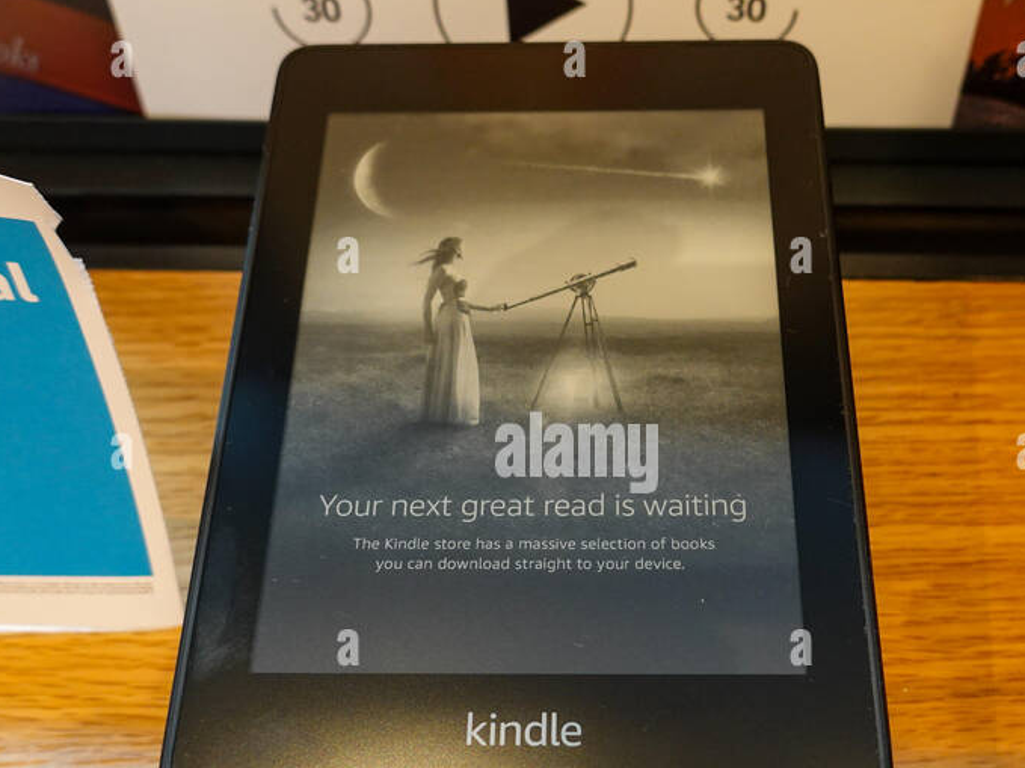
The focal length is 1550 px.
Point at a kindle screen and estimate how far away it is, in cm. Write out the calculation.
Position in the image: (538, 405)
Opposite edges: (491, 672), (584, 115)
Size in the image = √((584 - 491)² + (672 - 115)²) = 565 px
Real size ≈ 10.7 cm
Depth = focal length × real size / size in the image = 1550 × 10.7 / 565 = 29.4 cm
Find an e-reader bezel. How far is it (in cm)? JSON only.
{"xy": [621, 714], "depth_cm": 26.5}
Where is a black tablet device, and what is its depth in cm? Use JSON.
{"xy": [538, 454], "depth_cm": 29.1}
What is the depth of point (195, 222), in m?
0.390
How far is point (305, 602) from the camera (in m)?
0.277
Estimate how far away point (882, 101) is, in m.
0.375
